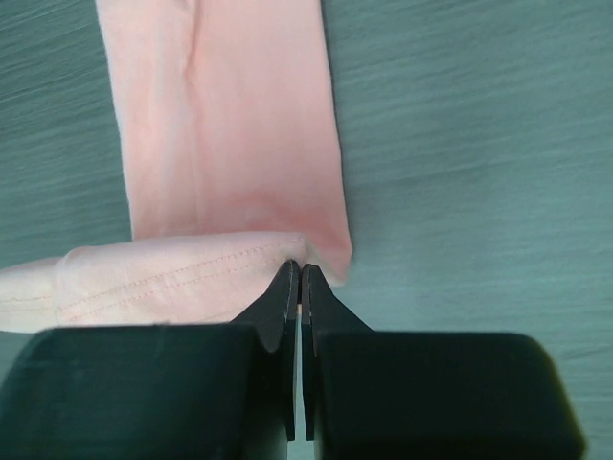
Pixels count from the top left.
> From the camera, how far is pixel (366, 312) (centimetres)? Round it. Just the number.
29
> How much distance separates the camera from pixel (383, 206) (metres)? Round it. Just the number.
0.28
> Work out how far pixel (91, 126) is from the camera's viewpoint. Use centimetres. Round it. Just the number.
36
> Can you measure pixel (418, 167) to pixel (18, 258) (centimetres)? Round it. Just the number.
43
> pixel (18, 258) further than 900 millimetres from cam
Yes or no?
no
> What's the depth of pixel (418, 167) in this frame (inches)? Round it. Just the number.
11
